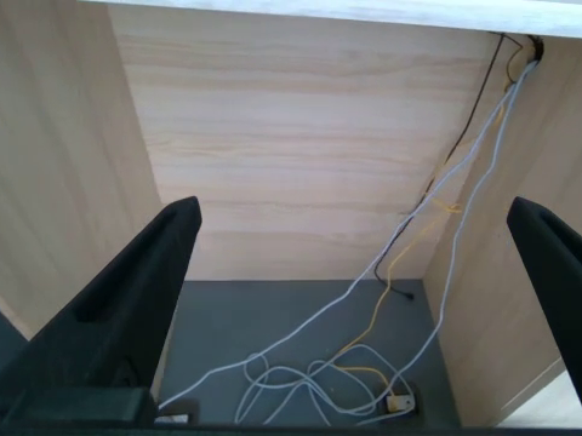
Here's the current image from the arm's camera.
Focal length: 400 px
From the look of it, the spot at pixel [418, 82] is 0.755 meters from the camera.
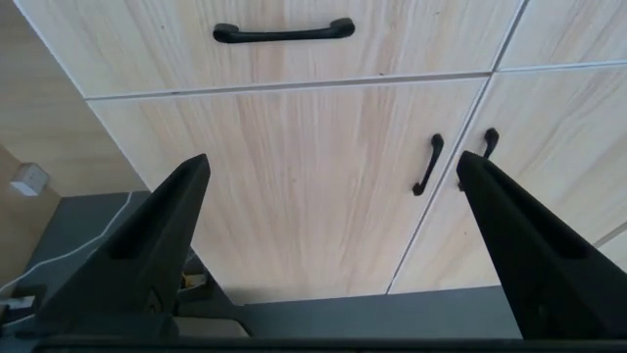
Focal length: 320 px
From the look of it, the spot at pixel [174, 55] is 0.329 meters from the camera.
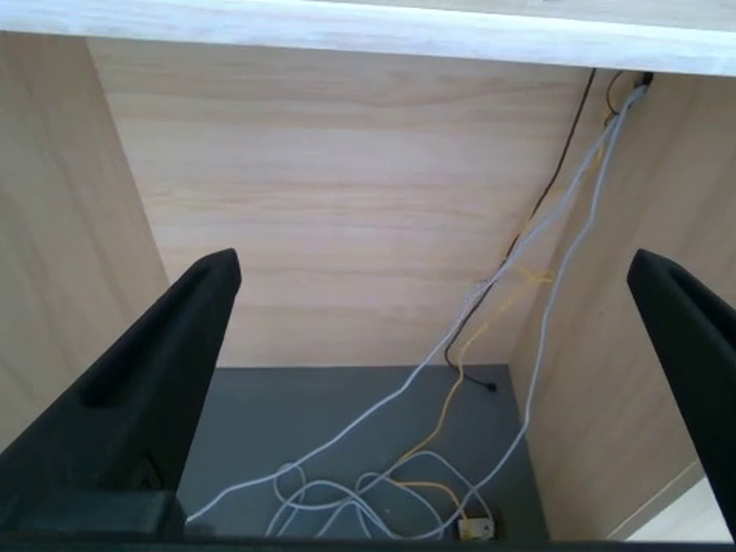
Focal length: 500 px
From the look of it, the spot at pixel [614, 290] is 0.739 meters from the camera.
